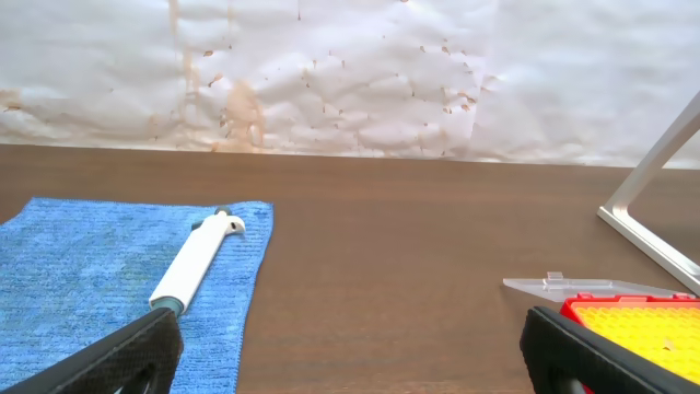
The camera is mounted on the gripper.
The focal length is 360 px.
[request] Measured only along the gripper's pointing direction, how far away from the fingertips is the cloth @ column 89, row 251 in millimeters? Just the number.
[reply] 211
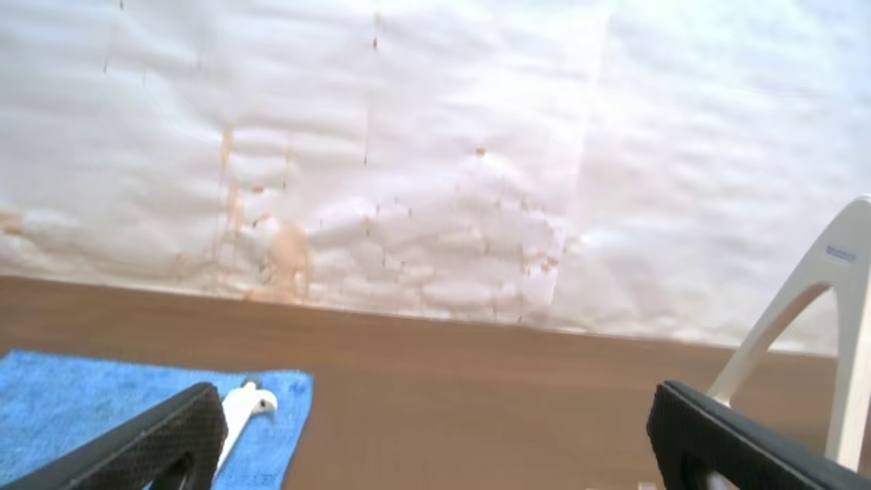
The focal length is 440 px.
[request] Measured only along the gripper's pointing direction, how far away from the fingertips is the cloth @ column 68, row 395 in millimeters? Just the number.
[reply] 198
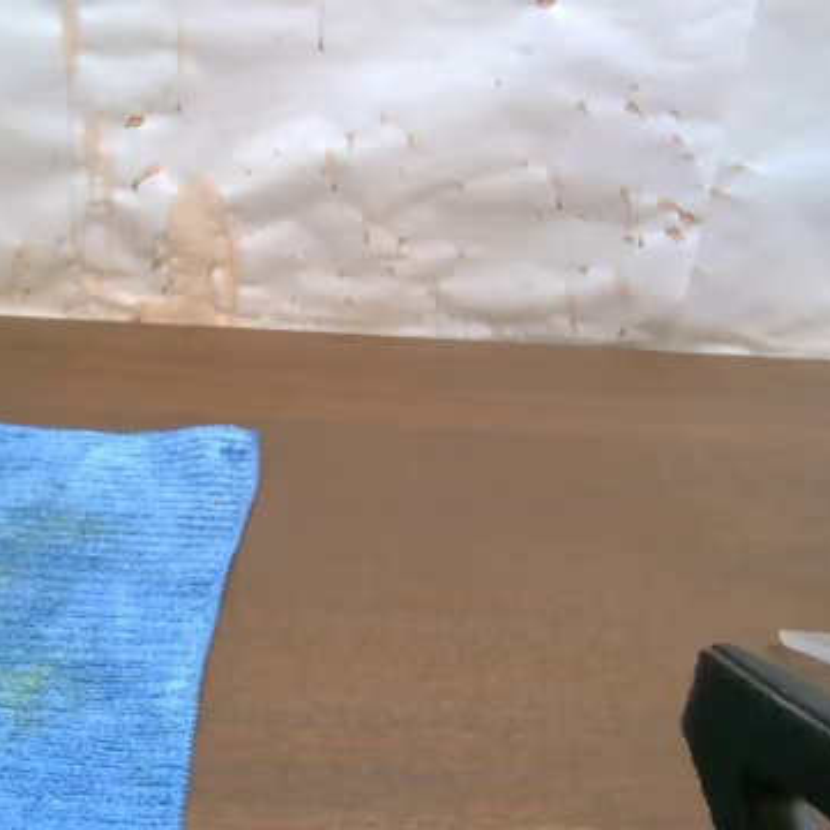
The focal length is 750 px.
[request] Measured only along the gripper's pointing direction, how far away from the fingertips is the cloth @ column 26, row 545 in millimeters? Just the number.
[reply] 223
